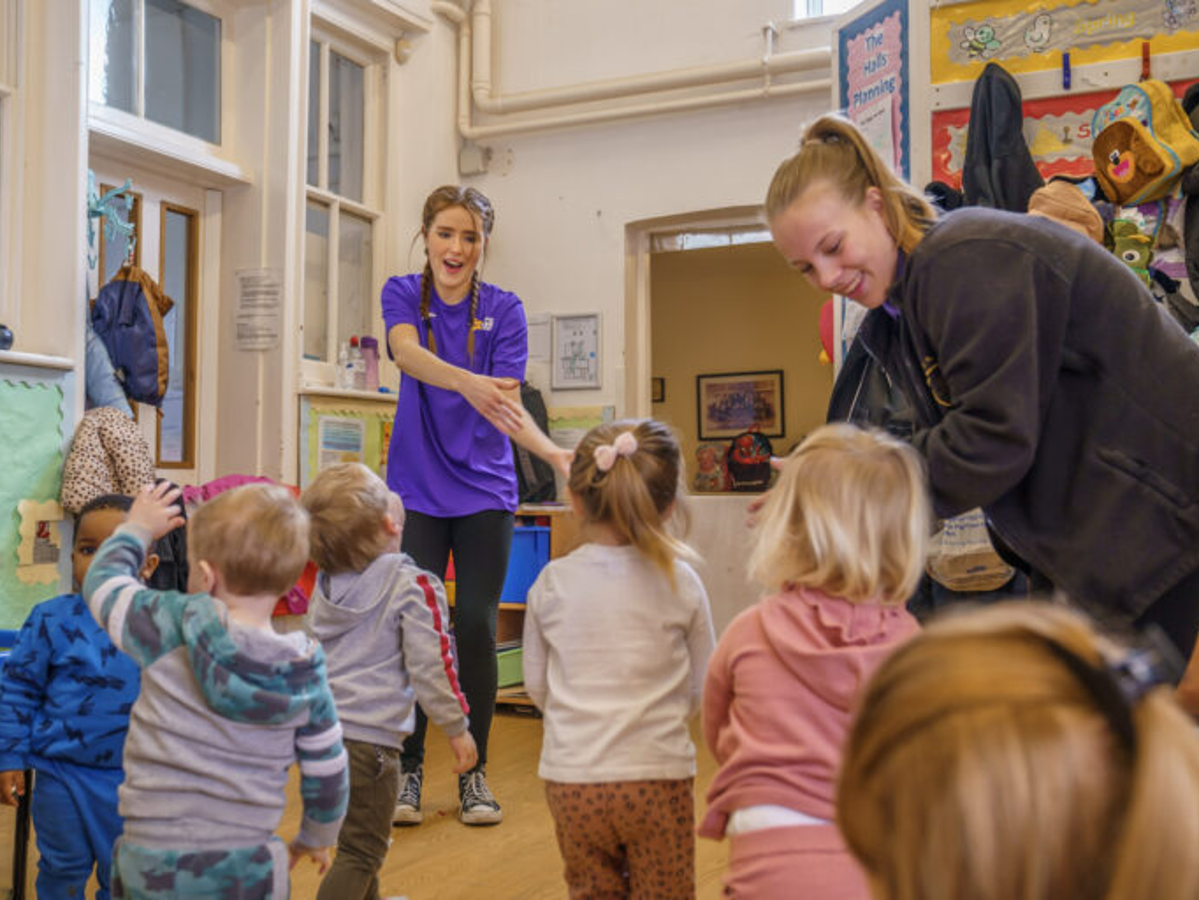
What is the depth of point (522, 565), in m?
4.594
